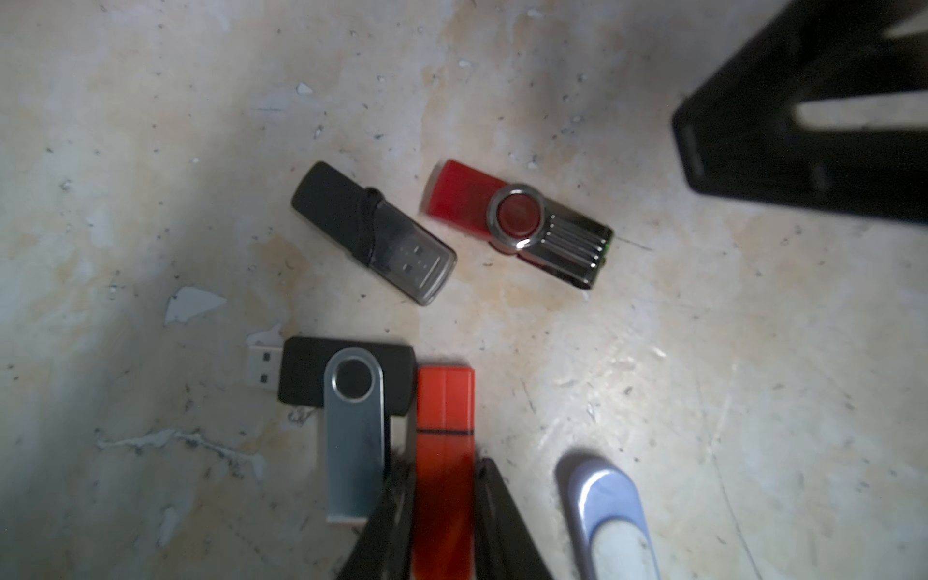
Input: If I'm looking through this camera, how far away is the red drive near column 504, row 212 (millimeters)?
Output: Roughly 90 millimeters from the viewpoint.
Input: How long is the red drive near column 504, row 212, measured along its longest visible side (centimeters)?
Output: Roughly 5.4 centimeters at its longest.
